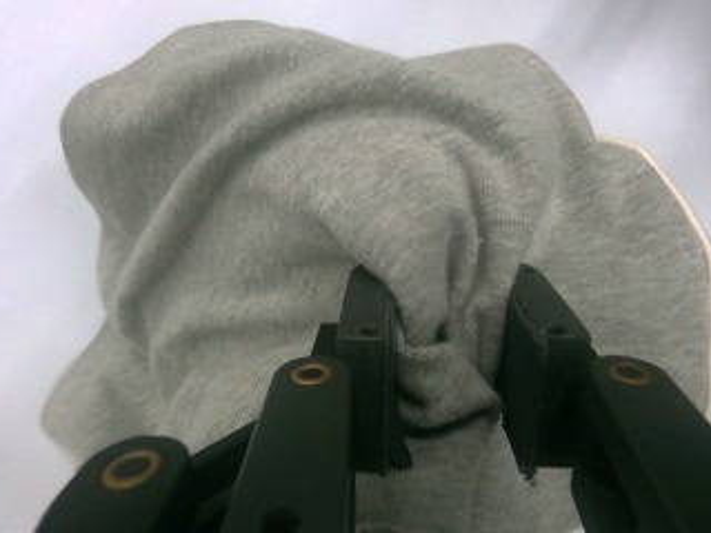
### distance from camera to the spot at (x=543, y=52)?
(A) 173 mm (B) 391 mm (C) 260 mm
(C)

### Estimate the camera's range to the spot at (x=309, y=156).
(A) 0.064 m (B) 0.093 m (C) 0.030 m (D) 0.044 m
(B)

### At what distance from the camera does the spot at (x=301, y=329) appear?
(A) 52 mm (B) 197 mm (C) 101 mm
(C)

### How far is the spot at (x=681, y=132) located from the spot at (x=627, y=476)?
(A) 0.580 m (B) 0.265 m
(B)

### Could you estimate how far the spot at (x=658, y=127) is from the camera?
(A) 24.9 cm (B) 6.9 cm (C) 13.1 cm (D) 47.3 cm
(A)

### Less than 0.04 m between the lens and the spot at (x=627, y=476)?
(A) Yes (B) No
(B)

